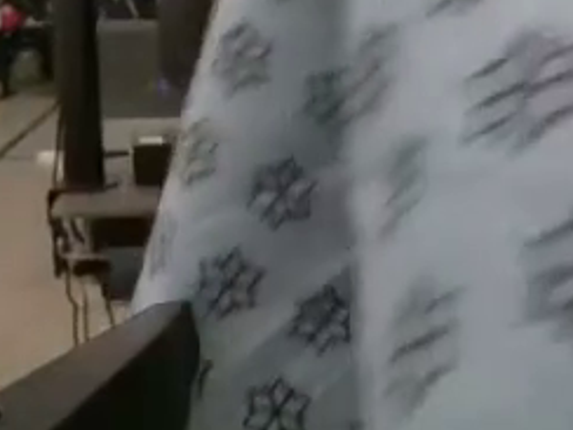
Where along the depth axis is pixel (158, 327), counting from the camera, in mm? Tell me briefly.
The camera is separated from pixel (158, 327) by 97 millimeters.
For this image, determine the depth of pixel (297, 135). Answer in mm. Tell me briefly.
From the lens, pixel (297, 135) is about 104 millimeters away.
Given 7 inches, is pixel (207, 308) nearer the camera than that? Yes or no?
Yes
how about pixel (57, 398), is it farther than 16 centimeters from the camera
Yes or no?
No
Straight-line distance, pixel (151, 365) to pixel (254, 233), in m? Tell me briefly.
The direct distance between pixel (151, 365) and pixel (254, 233) works out to 0.024 meters.
